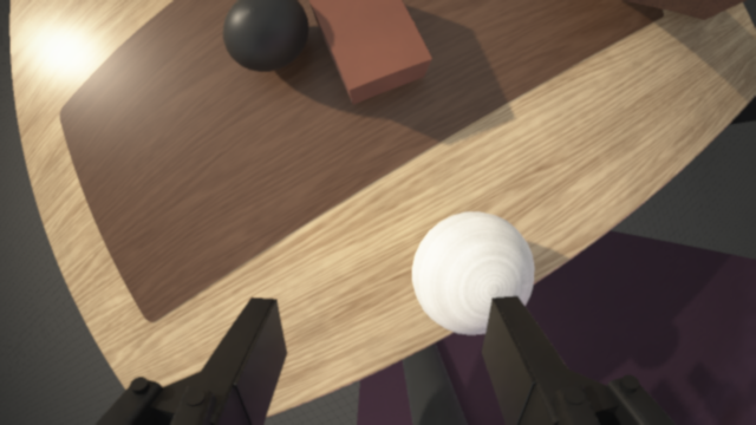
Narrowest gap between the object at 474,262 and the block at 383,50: 8.3 cm
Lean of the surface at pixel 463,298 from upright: 67 degrees
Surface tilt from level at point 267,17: 22 degrees
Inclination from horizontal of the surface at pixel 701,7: 90 degrees
